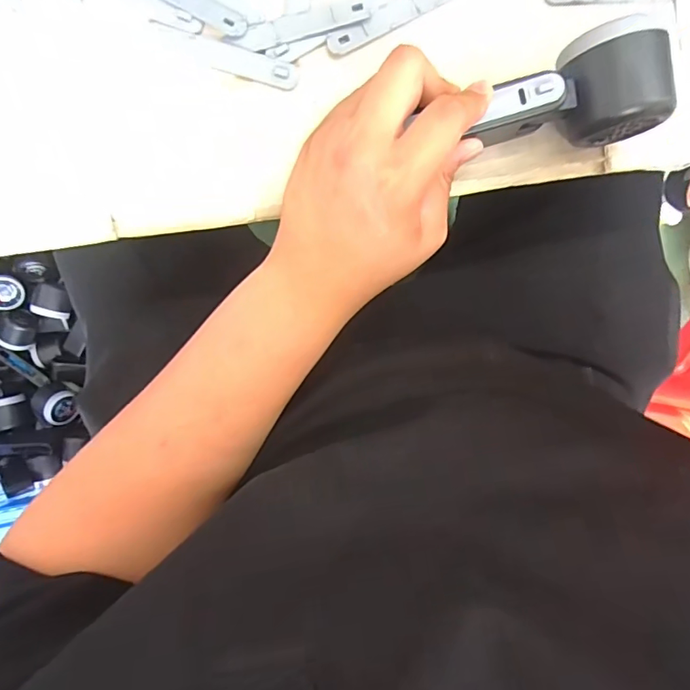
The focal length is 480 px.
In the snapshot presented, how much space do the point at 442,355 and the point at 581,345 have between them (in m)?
0.196

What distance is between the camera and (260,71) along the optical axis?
297mm

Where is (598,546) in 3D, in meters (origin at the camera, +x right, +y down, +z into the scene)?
(0.114, 0.091, 0.217)

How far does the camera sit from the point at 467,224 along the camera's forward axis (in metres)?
0.464

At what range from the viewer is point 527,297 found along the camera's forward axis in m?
0.473

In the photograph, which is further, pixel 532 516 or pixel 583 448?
pixel 583 448

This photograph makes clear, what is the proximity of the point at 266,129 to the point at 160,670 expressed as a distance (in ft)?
0.924

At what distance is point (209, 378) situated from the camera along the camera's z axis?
0.935 feet

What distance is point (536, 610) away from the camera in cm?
18.0

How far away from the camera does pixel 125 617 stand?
16.4cm

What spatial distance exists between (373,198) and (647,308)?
0.352m

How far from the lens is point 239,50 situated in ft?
0.967

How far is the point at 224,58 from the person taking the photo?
0.296m

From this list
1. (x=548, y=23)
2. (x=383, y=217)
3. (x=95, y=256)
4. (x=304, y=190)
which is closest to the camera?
(x=383, y=217)

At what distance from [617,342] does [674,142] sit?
0.191 m

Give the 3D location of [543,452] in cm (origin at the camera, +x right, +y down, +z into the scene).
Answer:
(11.8, 6.4, 28.9)

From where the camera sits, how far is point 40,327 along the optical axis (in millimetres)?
837

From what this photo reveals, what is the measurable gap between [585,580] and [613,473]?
9.0cm

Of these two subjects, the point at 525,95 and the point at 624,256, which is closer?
the point at 525,95

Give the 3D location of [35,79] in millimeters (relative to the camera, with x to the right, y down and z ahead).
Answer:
(-183, -156, 286)

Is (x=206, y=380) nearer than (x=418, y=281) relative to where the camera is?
Yes

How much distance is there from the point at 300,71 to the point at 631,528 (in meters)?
0.309

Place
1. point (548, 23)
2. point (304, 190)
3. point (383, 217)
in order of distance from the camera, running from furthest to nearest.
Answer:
1. point (548, 23)
2. point (304, 190)
3. point (383, 217)
